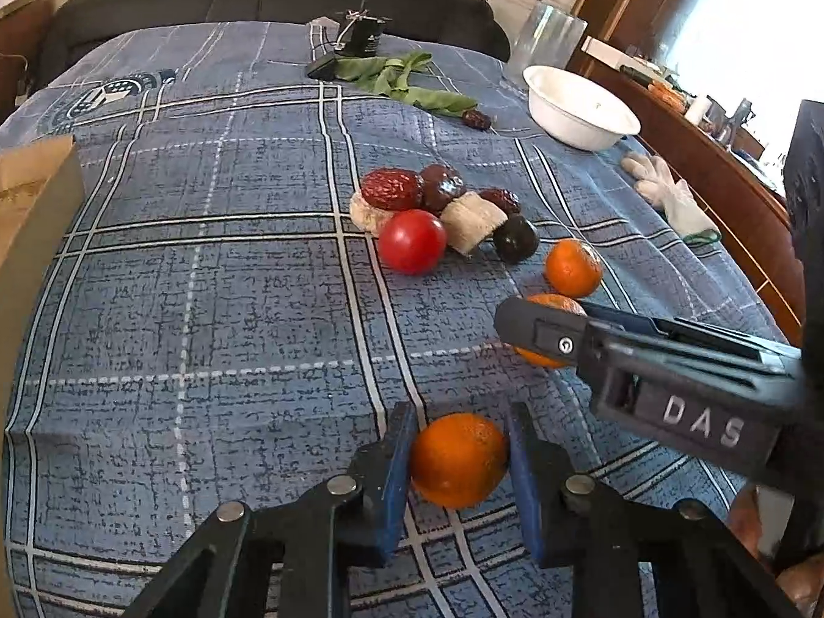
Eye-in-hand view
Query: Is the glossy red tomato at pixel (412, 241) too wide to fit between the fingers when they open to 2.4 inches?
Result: no
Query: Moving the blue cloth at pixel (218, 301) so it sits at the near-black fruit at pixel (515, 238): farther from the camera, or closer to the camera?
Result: farther
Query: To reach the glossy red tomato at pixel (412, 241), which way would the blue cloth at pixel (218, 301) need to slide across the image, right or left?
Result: right
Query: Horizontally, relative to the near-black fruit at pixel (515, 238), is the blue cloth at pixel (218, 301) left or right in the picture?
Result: left
